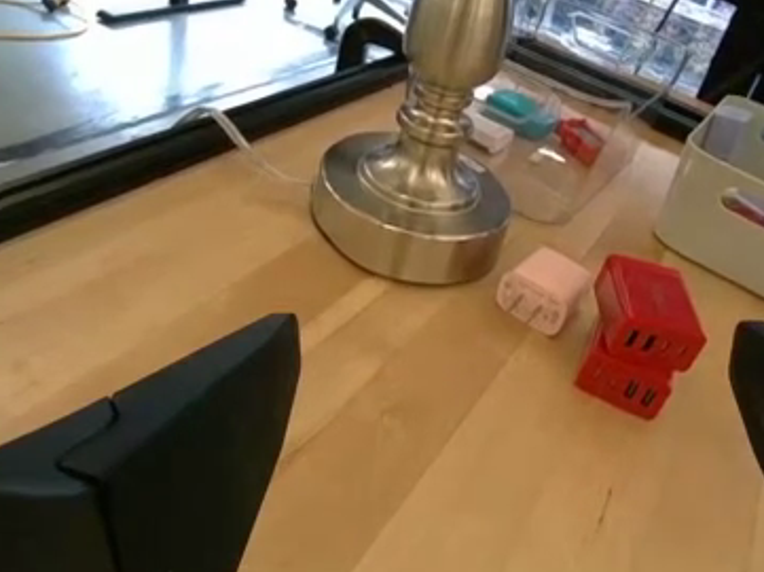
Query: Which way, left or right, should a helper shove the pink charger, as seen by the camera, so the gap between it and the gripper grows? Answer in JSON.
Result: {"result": "right"}
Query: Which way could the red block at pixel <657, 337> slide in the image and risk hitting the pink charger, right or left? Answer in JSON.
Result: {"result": "left"}
